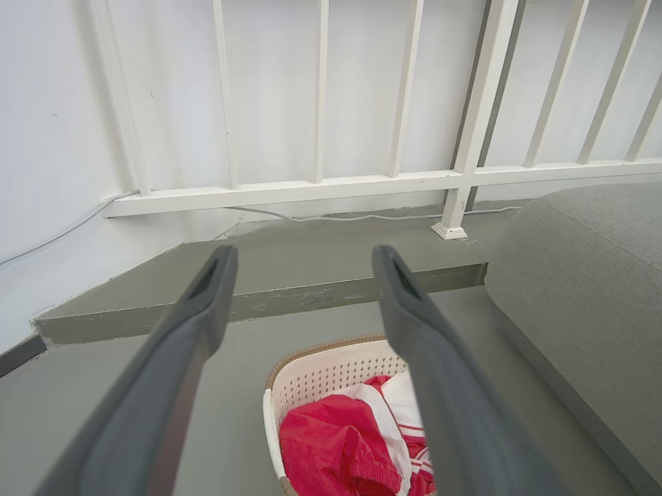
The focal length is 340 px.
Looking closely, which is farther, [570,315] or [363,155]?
[363,155]

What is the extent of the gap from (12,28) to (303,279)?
684 millimetres

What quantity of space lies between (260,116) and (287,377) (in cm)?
68.8

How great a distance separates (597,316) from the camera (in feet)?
1.64

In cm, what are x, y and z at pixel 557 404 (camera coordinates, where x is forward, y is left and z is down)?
(62.1, -39.2, 27.1)

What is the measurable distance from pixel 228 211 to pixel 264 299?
1.190 ft

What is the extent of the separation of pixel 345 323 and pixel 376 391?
0.24 meters

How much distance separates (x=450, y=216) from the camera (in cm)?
96.5

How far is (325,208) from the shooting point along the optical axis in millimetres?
1064

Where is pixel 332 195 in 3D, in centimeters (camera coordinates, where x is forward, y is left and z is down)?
(80.4, -0.2, -12.5)

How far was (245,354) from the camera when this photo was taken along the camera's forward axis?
0.68 metres

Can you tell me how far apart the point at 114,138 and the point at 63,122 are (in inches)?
3.79

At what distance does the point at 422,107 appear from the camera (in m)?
1.01

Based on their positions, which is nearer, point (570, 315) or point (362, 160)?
point (570, 315)

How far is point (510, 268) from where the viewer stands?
2.158 feet

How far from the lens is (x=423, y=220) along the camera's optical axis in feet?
3.50

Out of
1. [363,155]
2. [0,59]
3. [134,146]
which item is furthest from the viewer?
[363,155]

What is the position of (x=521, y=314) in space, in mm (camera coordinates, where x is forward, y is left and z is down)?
(634, -337, 118)

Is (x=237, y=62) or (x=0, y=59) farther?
(x=237, y=62)

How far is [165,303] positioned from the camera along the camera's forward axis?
0.68 m

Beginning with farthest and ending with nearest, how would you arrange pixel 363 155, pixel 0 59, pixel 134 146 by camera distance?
pixel 363 155 → pixel 134 146 → pixel 0 59

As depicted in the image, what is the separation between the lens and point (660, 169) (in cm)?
107.4

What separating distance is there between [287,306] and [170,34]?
2.119 feet
